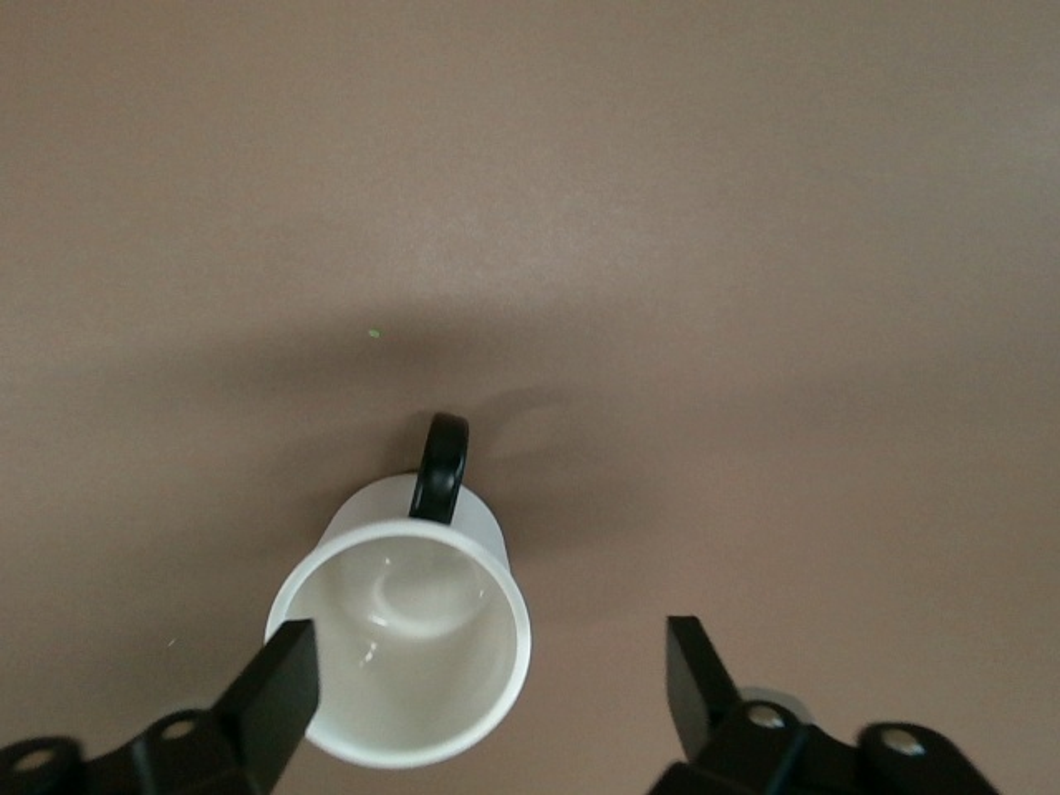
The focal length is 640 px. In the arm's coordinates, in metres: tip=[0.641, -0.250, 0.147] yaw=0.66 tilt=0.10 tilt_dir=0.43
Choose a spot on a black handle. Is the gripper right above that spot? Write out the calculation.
Black handle: pixel (443, 459)
Where the gripper would land: (478, 478)
Gap right in the image ≈ -0.015 m
Gap up in the image ≈ 0.023 m
Image right, in the arm's axes = (cos(yaw), sin(yaw)) = (cos(0.66), sin(0.66)) = (0.790, 0.613)
Image up, in the arm's axes = (-sin(yaw), cos(yaw)) = (-0.613, 0.790)
Move = gap right · image right + gap up · image up = -0.015 · (0.790, 0.613) + 0.023 · (-0.613, 0.790) = (-0.026, 0.009) m
Target = tip + move = (0.641, -0.250) + (-0.026, 0.009) = (0.615, -0.241) m
Distance to move = √((-0.026)² + 0.009²) = 0.028 m
Lined up (within 0.02 m)? 0.028 ≥ 0.02, so no
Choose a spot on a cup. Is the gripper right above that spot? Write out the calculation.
Cup: pixel (406, 588)
Where the gripper would land: (478, 478)
Gap right in the image ≈ -0.038 m
Gap up in the image ≈ -0.055 m
Image right, in the arm's axes = (cos(yaw), sin(yaw)) = (cos(0.66), sin(0.66)) = (0.790, 0.613)
Image up, in the arm's axes = (-sin(yaw), cos(yaw)) = (-0.613, 0.790)
Move = gap right · image right + gap up · image up = -0.038 · (0.790, 0.613) + (-0.055) · (-0.613, 0.790) = (0.004, -0.067) m
Target = tip + move = (0.641, -0.250) + (0.004, -0.067) = (0.645, -0.317) m
Distance to move = √(0.004² + (-0.067)²) = 0.067 m
Lined up (within 0.02 m)? 0.067 ≥ 0.02, so no
